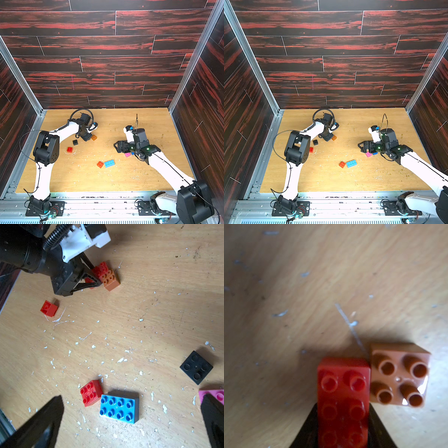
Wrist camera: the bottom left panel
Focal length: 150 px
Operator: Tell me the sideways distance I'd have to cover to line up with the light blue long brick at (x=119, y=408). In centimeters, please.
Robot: 1.5 cm to the left
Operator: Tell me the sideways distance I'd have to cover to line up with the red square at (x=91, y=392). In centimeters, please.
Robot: 6.9 cm to the left
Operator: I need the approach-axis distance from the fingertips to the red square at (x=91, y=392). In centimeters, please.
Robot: About 11.7 cm
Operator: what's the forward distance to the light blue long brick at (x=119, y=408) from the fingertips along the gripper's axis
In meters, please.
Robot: About 0.086 m
